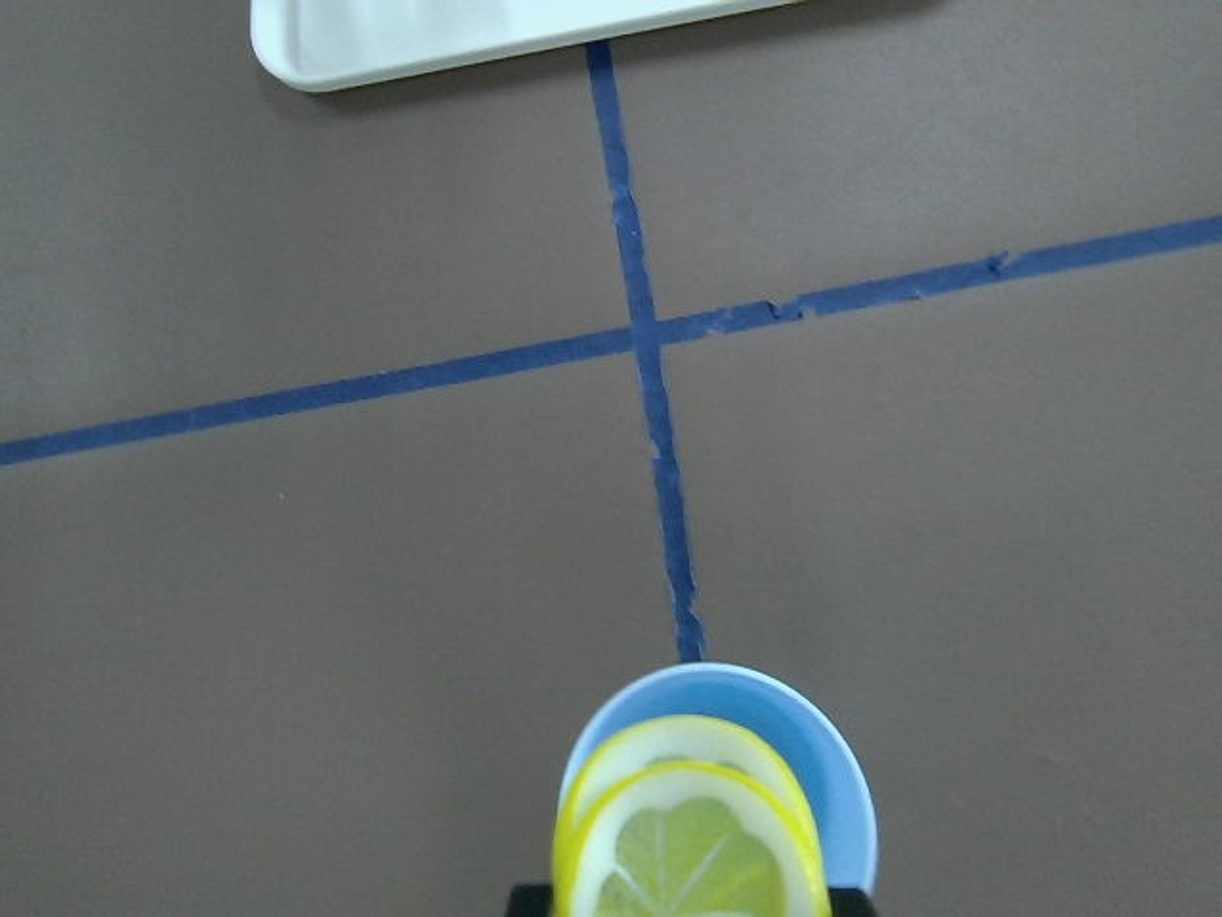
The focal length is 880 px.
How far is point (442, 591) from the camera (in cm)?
32.7
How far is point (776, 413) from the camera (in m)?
0.32
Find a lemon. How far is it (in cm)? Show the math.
Location: (684, 839)
Opposite edges: (573, 838), (804, 838)
Size in pixels = 804 - 573 = 231 px
Physical size ~ 3.9 cm
Distance from the camera = focal length * physical size / size in pixels = 880 * 3.9 / 231 = 14.9 cm
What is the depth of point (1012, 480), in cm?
30.1
